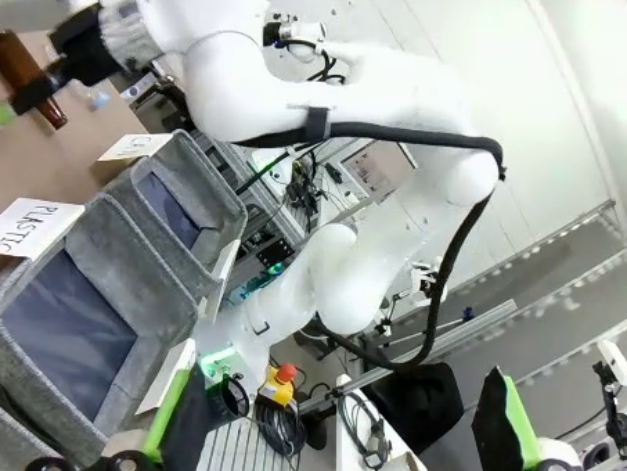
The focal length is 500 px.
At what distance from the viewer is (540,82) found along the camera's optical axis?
319.2 centimetres

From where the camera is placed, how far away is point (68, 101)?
0.804 meters

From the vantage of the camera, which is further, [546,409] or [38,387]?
[546,409]

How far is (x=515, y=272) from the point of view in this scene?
146.13 inches

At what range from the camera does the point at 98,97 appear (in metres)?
0.861

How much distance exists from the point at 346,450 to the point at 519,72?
2.960m

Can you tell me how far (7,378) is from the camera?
394 millimetres

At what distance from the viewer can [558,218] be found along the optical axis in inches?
143.29

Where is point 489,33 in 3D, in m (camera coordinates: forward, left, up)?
(3.077, -1.185, 1.370)

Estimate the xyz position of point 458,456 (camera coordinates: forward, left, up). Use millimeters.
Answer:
(2885, -931, -1390)

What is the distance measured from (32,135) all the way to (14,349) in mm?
426

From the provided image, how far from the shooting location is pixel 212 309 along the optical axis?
80.2 centimetres

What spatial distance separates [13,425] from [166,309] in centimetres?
35.4

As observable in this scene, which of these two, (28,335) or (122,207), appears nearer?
(28,335)

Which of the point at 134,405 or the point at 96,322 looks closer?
the point at 134,405

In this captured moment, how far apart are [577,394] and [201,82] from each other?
294.8 centimetres

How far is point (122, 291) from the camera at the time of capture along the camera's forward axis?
2.172 feet
